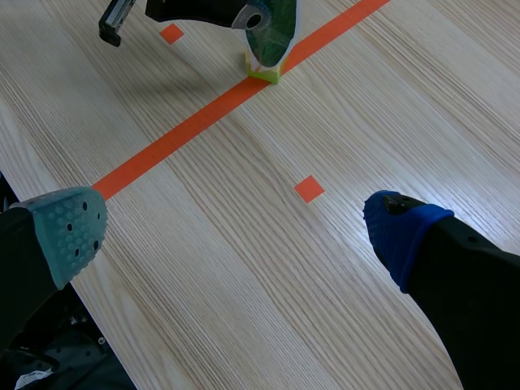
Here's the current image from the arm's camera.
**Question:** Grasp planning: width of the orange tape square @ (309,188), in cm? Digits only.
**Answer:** 2.0

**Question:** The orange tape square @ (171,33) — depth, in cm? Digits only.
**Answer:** 33.0

